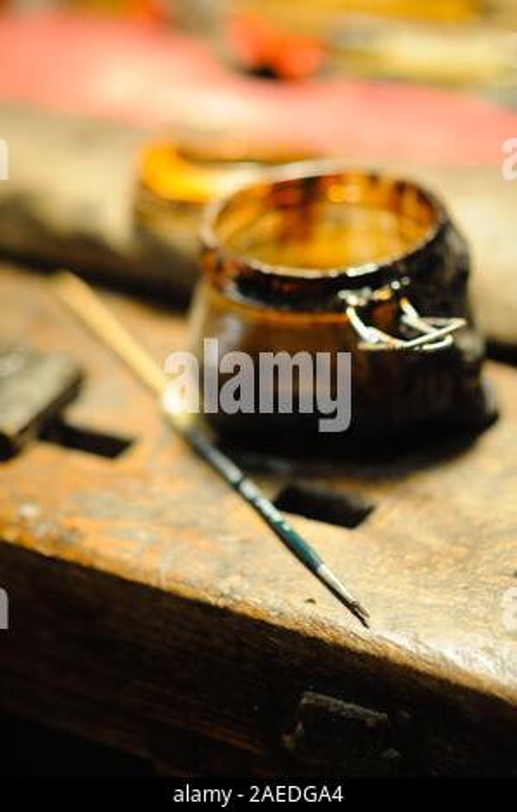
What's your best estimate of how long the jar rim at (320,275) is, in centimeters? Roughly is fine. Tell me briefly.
around 8 cm
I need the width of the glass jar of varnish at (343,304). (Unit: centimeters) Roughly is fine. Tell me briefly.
Somewhere near 11 cm.
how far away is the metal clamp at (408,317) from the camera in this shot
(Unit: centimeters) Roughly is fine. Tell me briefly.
Roughly 48 cm from the viewpoint.
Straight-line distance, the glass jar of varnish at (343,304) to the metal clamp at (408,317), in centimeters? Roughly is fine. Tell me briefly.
Estimated: 2 cm.
